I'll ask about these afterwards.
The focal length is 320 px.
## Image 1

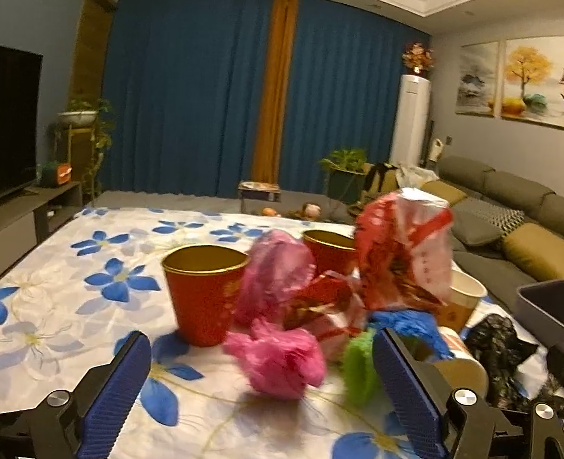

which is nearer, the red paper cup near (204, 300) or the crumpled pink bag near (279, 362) The crumpled pink bag
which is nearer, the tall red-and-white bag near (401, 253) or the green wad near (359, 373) The green wad
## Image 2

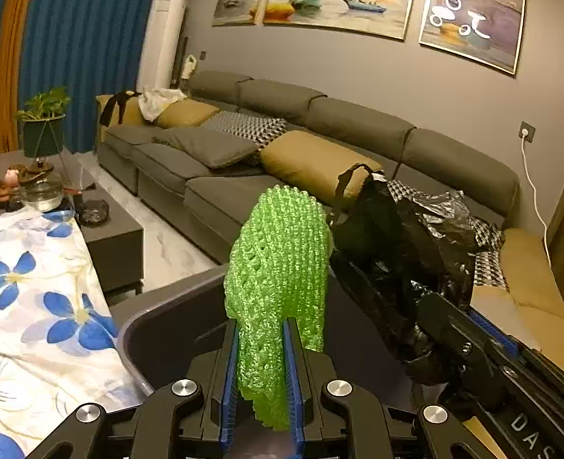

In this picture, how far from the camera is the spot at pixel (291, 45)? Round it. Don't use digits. Seven feet
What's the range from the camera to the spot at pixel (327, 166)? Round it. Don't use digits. Five feet
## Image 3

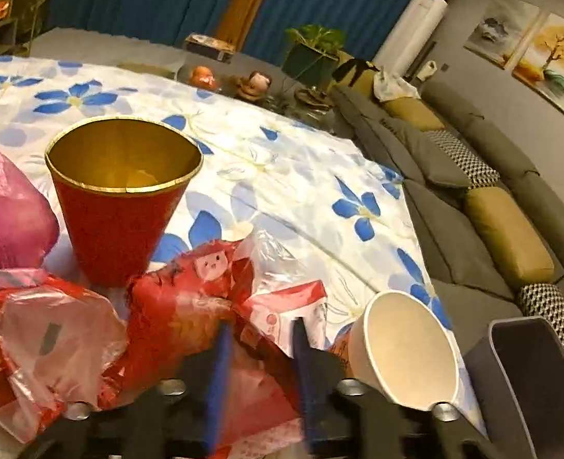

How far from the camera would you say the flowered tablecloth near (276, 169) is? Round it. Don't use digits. One foot
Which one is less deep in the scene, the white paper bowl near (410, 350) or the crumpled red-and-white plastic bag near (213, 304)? The crumpled red-and-white plastic bag
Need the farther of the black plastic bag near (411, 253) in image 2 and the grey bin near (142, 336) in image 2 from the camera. The grey bin
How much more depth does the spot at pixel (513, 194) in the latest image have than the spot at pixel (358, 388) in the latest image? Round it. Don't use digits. Five feet
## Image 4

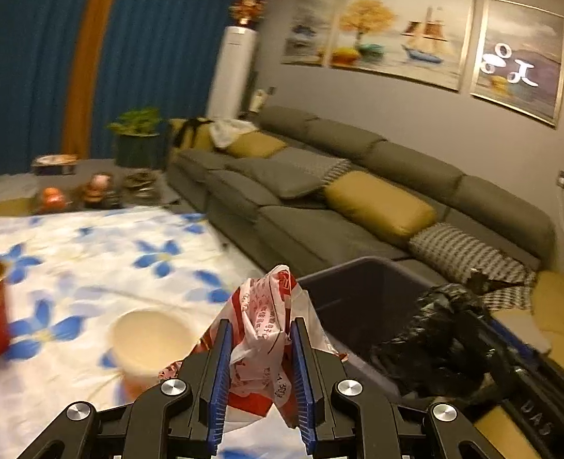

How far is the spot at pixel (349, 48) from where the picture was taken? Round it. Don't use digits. Seven feet
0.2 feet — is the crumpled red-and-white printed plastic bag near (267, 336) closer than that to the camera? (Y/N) N
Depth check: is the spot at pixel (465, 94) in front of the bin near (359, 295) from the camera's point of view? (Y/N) N
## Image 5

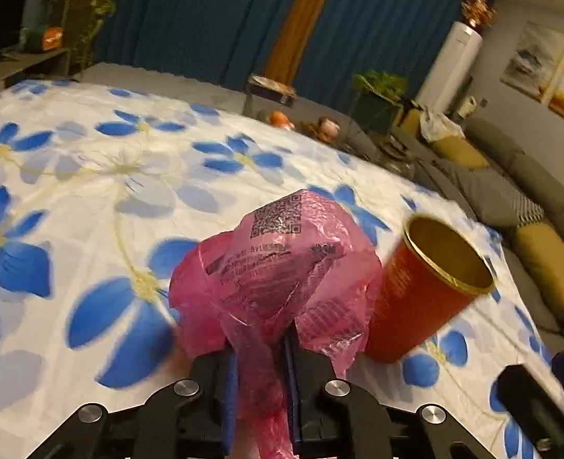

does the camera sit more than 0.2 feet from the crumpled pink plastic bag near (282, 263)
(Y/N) Y
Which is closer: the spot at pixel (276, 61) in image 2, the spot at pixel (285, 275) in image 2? The spot at pixel (285, 275) in image 2
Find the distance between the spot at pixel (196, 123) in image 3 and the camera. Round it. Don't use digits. One foot
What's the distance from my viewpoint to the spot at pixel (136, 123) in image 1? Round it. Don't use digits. Nine feet
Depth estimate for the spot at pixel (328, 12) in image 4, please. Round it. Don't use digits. Eight feet
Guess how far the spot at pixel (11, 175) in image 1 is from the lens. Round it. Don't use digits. Four feet
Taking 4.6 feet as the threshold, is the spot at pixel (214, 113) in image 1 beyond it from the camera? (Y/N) Y
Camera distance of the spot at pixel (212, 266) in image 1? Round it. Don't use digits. One foot
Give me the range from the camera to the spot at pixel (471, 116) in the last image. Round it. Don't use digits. Eight feet
